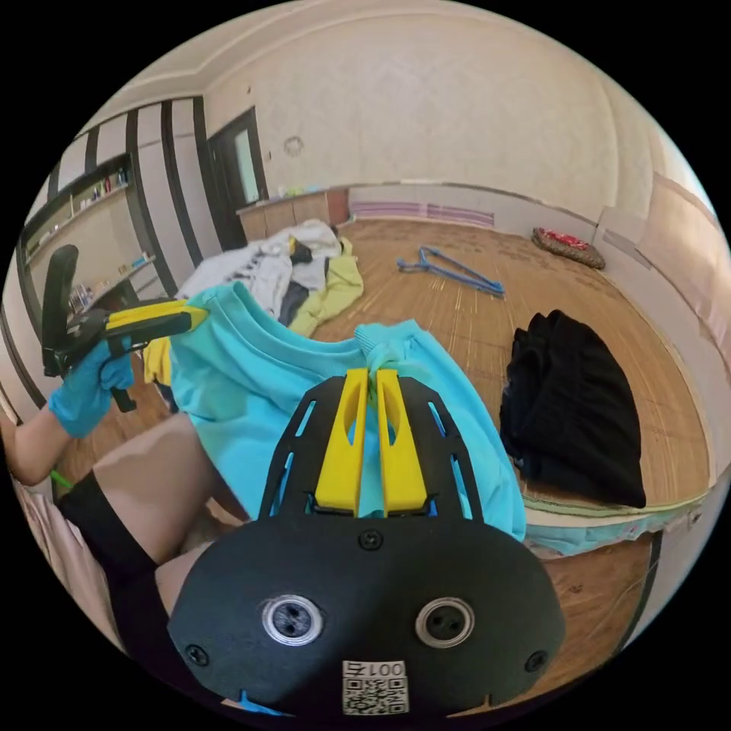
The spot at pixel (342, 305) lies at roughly 51 centimeters from the camera.
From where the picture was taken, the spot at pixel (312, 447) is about 7 centimeters away.
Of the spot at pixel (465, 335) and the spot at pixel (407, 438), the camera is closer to the spot at pixel (407, 438).
